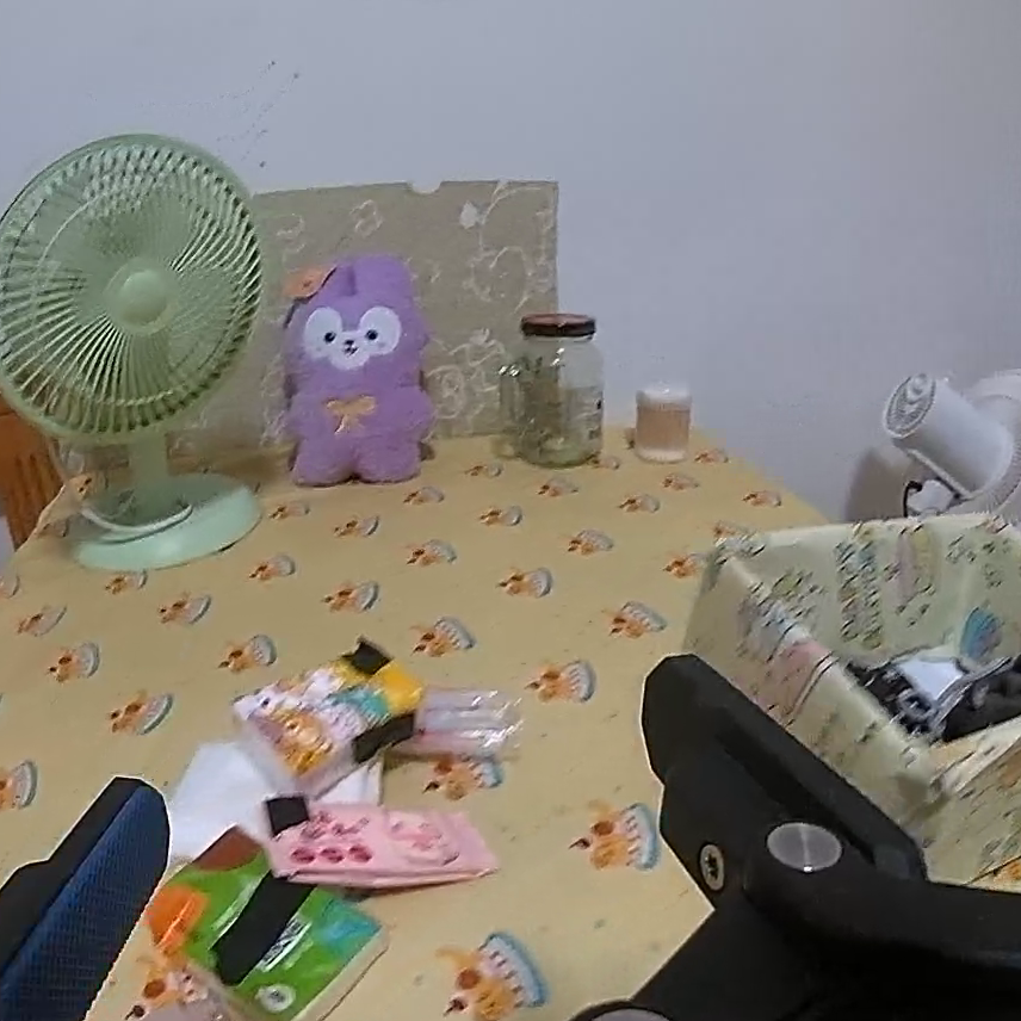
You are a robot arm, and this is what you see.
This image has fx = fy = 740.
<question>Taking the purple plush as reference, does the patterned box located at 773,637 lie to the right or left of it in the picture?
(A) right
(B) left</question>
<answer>A</answer>
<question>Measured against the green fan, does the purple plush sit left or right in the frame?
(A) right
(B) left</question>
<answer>A</answer>
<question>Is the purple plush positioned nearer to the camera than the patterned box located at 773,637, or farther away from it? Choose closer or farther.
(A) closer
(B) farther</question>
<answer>B</answer>
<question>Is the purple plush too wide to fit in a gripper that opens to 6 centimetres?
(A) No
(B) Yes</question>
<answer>B</answer>
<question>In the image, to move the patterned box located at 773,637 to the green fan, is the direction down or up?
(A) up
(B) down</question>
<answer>A</answer>
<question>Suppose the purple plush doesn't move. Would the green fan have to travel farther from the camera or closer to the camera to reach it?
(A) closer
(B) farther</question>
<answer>B</answer>
